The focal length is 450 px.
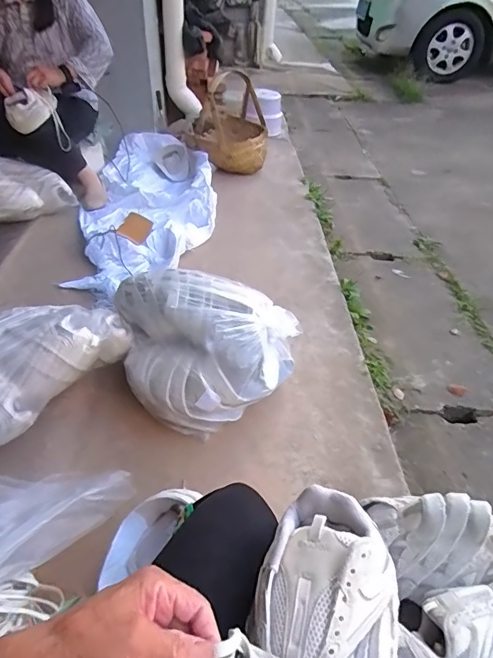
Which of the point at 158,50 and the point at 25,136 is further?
the point at 158,50

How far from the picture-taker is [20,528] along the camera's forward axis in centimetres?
70.3

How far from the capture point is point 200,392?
89.3 centimetres

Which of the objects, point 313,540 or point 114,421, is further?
point 114,421

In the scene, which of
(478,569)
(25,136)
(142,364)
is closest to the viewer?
(478,569)

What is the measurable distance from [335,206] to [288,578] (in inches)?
66.84

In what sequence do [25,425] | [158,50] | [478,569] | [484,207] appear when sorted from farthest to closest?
[158,50]
[484,207]
[25,425]
[478,569]

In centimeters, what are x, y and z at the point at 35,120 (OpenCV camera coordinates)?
(-78.1, -77.3, 162.9)

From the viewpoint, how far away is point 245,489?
44.3 cm

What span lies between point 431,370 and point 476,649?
707 millimetres

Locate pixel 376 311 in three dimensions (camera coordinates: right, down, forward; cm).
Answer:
(40.2, -5.3, 138.3)

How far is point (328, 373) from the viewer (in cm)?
114.7

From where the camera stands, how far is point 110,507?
83.5 centimetres

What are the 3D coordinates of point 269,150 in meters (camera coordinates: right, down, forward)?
(0.116, -0.893, 2.222)

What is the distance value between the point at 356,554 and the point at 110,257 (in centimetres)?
126.4

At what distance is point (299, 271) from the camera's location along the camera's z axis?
1.487 metres

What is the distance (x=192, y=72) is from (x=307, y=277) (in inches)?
71.43

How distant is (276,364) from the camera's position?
978 millimetres

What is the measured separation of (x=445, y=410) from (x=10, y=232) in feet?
5.114

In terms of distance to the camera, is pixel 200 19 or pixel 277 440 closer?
pixel 277 440

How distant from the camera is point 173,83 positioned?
96.39 inches

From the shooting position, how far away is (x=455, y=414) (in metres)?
1.100

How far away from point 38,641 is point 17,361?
68.9cm
